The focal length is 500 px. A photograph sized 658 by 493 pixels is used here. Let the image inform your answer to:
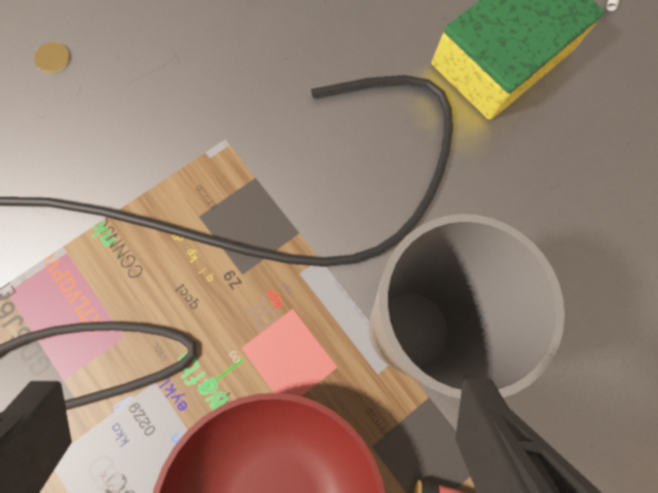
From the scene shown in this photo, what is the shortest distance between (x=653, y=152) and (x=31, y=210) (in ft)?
1.291

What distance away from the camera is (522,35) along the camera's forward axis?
0.982 ft

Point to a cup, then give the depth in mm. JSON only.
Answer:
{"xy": [468, 306], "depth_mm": 254}

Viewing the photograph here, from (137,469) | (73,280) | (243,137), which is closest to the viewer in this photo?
(137,469)

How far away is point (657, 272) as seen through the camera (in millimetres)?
305

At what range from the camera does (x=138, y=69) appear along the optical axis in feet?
1.061

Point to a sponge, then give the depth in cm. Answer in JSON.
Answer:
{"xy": [510, 46], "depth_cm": 29.7}

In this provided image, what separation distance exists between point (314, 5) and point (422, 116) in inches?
4.30

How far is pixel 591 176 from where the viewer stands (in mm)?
320

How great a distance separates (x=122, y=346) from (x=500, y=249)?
0.683 feet

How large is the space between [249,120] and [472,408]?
249 millimetres

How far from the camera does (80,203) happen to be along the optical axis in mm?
293

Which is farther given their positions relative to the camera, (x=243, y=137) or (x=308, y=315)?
(x=243, y=137)

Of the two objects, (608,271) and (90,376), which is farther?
(608,271)

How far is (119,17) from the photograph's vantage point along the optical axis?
33.3 cm

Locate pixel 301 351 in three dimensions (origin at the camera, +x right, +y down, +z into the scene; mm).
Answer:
(-16, 60, 283)

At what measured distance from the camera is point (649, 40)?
348 millimetres

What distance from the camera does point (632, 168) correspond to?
32.2 cm

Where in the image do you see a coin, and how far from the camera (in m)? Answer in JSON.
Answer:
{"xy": [51, 57], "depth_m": 0.321}

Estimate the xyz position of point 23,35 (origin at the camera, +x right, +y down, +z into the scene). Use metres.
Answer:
(-0.201, -0.139, 0.326)
